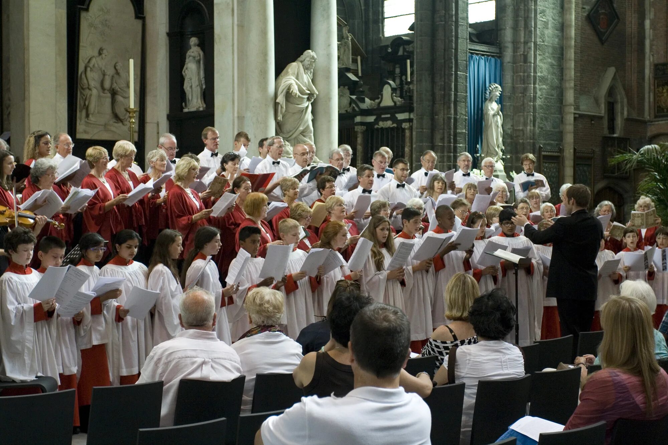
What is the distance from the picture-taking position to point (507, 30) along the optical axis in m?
20.1

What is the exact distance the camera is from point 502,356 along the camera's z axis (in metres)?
4.46

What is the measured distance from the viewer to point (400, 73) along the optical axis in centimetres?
2031

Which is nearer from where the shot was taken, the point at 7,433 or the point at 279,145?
the point at 7,433

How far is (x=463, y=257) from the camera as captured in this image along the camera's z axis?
9156 mm

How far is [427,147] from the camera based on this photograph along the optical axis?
19.0 meters

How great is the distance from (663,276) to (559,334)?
6.25 feet

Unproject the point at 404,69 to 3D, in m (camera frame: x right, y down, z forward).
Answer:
(1.75, -3.79, 20.23)

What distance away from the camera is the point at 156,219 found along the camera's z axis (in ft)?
28.3

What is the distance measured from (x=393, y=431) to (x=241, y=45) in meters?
10.5

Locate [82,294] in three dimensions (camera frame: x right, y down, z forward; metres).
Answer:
(-1.73, 0.49, 5.64)

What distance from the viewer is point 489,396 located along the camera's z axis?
419cm

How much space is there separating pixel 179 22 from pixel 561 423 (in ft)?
36.2

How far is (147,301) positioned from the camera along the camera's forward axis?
19.6 feet

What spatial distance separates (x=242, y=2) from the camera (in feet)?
40.5

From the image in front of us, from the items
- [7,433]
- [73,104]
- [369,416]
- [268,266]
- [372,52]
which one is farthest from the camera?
[372,52]

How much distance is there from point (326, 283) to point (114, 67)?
7445mm

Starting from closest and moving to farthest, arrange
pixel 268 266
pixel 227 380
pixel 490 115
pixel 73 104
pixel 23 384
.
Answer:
1. pixel 227 380
2. pixel 23 384
3. pixel 268 266
4. pixel 73 104
5. pixel 490 115

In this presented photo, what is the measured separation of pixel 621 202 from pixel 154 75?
13.2 meters

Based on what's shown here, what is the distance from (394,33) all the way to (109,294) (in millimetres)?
19596

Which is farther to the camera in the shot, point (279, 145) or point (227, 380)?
point (279, 145)

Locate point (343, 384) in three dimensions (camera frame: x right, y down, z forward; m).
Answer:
(0.04, 0.73, 3.68)

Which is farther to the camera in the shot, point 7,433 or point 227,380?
point 227,380
